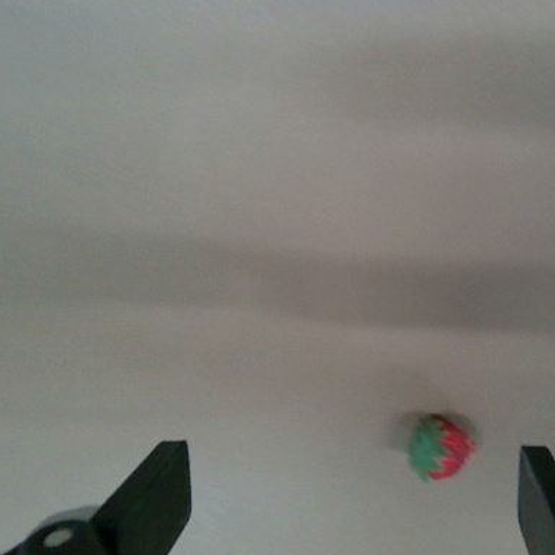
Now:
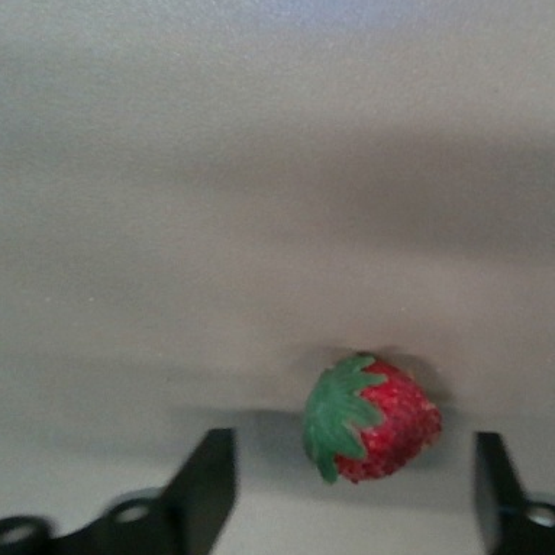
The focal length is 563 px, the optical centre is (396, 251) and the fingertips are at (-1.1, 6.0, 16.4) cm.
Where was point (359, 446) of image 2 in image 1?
[439, 466]
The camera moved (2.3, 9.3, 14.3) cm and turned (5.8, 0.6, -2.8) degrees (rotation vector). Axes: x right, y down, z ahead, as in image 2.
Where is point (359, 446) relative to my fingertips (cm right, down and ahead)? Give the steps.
Match in image 1: (439, 466)
Lens distortion: small
Without the rotation = (439, 466) rotated by (-5.8, -0.6, 2.8) degrees = (422, 536)
Disparity in y = 536 − 446 = 90 px
Pixels from centre = 536 − 251 = 285 px
Depth = (focal length × move down − pixels from centre × move ahead) / disparity = (563 × 9.3 − 285 × 14.3) / 90 = (5235.9 − 4075.5) / 90 = 1160.4 / 90 = 12.9 cm
Right of the camera = (x − centre x) × depth / focal length = (359 − 396) × 12.9 / 563 = -0.8 cm
Down from the camera = (y − centre y) × depth / focal length = (446 − 251) × 12.9 / 563 = 4.5 cm
Offset = (right, down, depth) − fingertips = (-0.8, 4.5, 12.9) − (-1.1, 6.0, 16.4) = (0.3, -1.5, -3.5) cm
Between the fingers? no
